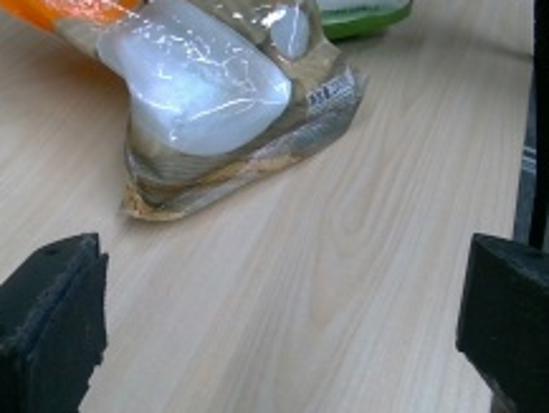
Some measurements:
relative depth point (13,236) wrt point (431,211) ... -2.0 inches
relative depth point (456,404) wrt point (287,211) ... -1.9 inches
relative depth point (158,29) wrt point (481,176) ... -1.7 inches
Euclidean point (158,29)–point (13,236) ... 4.3 inches
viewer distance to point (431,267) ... 9.5 inches
